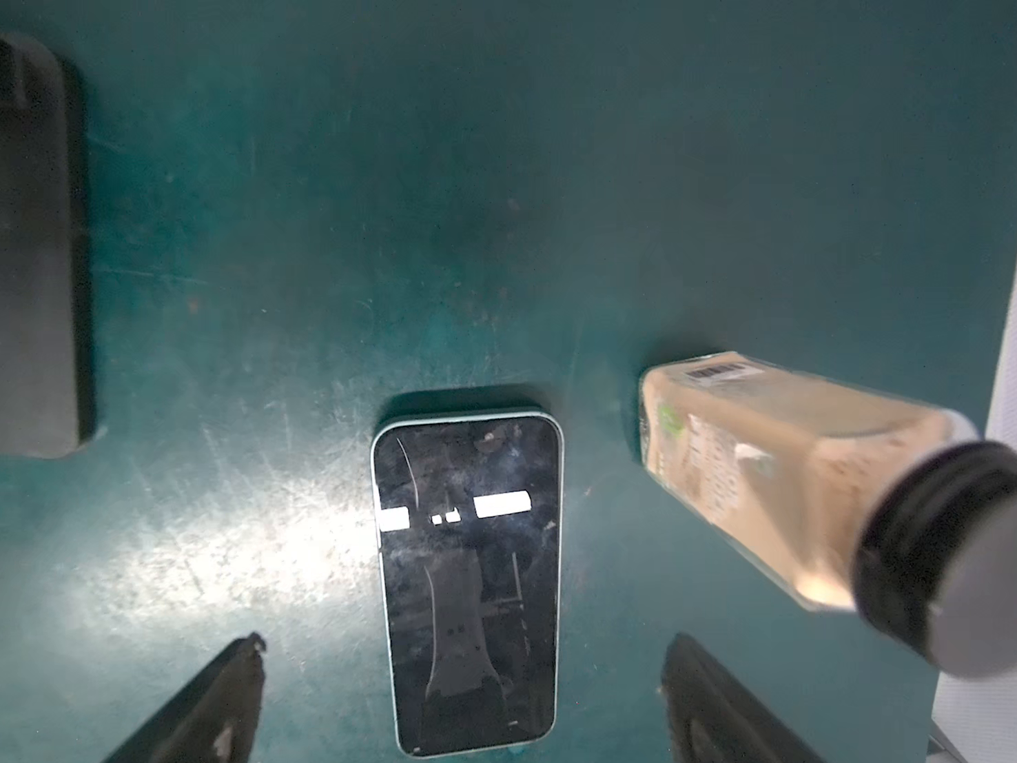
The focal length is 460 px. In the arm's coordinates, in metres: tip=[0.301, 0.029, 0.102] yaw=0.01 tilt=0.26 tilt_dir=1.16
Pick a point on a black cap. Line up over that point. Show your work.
Black cap: pixel (934, 545)
Where the gripper would land: (434, 492)
Error right in the image ≈ 0.086 m
Error up in the image ≈ 0.026 m, after correcting for the viewing angle (in raw pixels, the point is below the landing spot)
Image right, in the arm's axes = (cos(yaw), sin(yaw)) = (cos(0.01), sin(0.01)) = (1.000, 0.010)
Image up, in the arm's axes = (-sin(yaw), cos(yaw)) = (-0.010, 1.000)
Move = error right × image right + error up × image up = 0.086 × (1.000, 0.010) + 0.026 × (-0.010, 1.000) = (0.086, 0.027) m
New position = tip + move = (0.301, 0.029) + (0.086, 0.027) = (0.387, 0.056) m
Length of the move = √(0.086² + 0.027²) = 0.090 m
Lined up before the move (within 0.02 m)? 0.090 ≥ 0.02, so no
